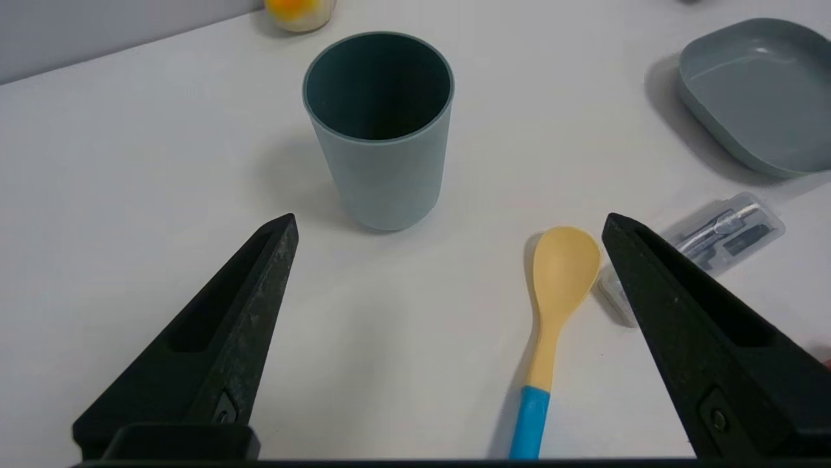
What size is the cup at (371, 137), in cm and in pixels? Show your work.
Actual size ≈ 10.9 cm
Endpoints: (360, 222), (386, 32)
Size in the image = √((386 - 360)² + (222 - 32)²) = 192 px
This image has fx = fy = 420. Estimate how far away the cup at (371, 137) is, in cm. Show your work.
Depth = focal length × actual size / size in the image = 420 × 10.9 / 192 = 23.8 cm
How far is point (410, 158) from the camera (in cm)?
20.1
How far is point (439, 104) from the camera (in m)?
0.218
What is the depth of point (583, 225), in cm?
28.5
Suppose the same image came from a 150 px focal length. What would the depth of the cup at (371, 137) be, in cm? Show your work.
Depth = focal length × actual size / size in the image = 150 × 10.9 / 192 = 8.5 cm
